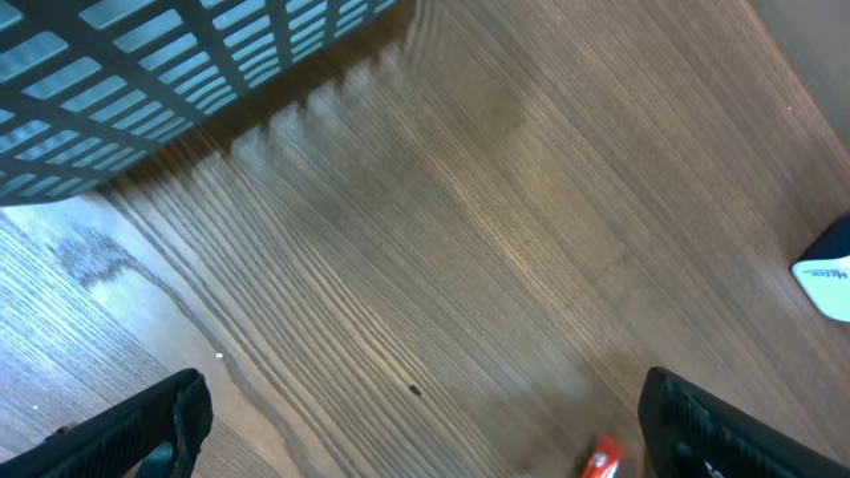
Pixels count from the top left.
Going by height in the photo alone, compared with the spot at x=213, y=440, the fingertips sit higher.
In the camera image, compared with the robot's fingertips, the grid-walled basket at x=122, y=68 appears higher.
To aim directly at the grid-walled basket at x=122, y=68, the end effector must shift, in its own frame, up.
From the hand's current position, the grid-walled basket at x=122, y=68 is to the left.
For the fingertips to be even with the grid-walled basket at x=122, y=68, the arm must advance 12.2cm.
